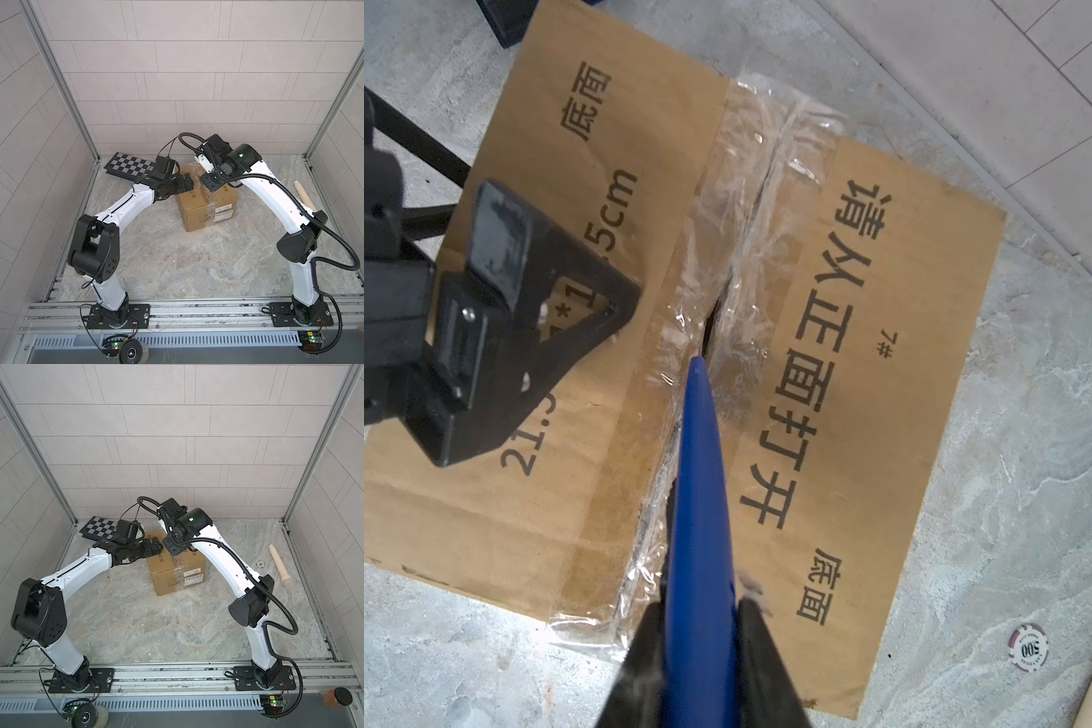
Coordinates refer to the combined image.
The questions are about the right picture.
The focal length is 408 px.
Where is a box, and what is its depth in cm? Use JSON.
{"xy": [856, 377], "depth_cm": 16.9}
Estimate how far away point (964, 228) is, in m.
0.175
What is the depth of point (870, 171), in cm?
17.1
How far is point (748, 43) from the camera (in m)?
0.356
